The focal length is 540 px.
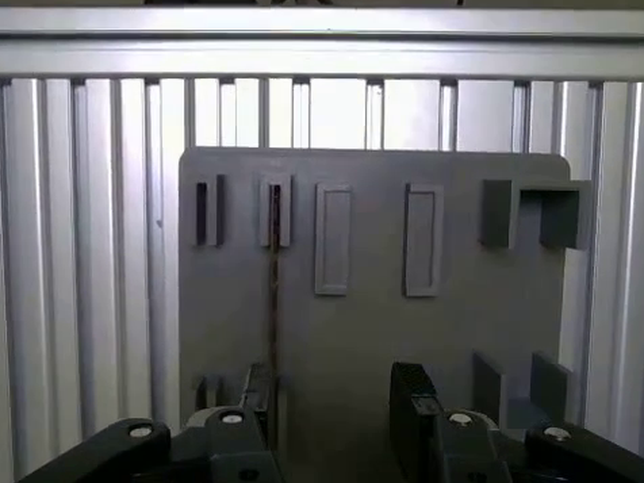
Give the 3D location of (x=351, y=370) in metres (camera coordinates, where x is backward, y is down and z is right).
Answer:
(-0.290, 0.069, 0.015)

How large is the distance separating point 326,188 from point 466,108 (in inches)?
3.47

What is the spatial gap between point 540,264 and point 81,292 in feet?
0.819

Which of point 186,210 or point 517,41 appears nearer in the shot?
point 186,210

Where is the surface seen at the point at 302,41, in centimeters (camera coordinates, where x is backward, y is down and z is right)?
(-28.2, -10.6, -1.1)

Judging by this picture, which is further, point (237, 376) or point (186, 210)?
point (237, 376)

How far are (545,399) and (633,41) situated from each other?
0.196 meters

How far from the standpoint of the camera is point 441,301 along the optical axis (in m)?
0.289

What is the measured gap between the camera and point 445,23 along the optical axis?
0.284m

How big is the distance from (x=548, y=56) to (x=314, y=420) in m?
0.233

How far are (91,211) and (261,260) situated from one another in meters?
0.097

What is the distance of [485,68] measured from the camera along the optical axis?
0.288m

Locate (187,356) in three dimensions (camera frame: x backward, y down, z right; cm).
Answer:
(-28.5, 6.2, -7.3)

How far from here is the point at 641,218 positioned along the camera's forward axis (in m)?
0.300

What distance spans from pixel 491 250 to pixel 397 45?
0.120 metres

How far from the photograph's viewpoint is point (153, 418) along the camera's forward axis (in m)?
0.296

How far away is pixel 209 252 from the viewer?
280mm

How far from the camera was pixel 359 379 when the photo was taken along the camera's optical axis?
0.291 m

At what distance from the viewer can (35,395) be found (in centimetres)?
29.1

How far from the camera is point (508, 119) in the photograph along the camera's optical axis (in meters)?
0.290
